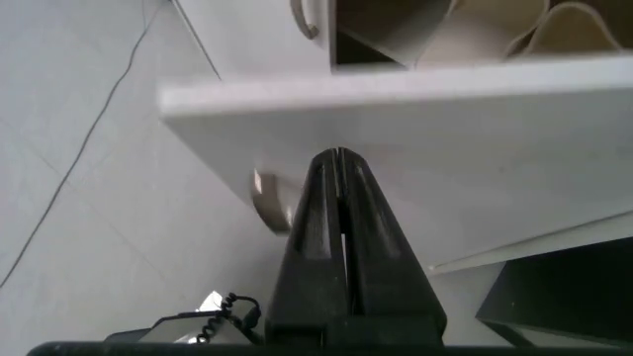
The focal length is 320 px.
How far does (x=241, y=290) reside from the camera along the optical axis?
0.83 metres

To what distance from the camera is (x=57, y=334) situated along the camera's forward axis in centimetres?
88.0

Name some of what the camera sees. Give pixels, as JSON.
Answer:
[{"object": "cabinet door", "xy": [415, 109]}, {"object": "metal handle", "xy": [264, 193]}]

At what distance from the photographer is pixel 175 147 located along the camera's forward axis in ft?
3.28
